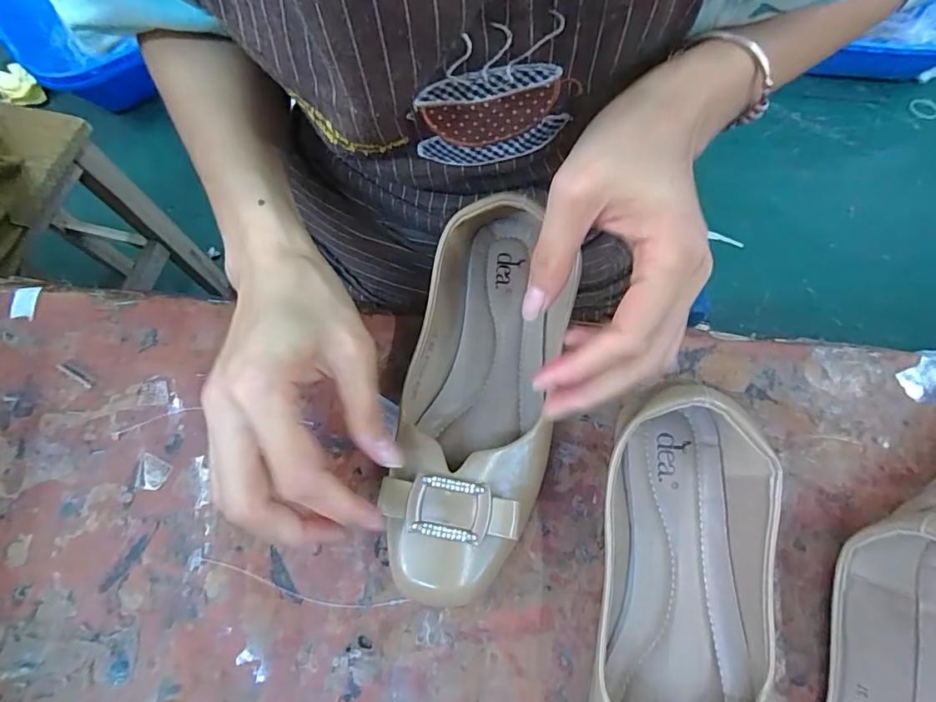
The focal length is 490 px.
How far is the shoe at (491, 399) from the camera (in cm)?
27.6
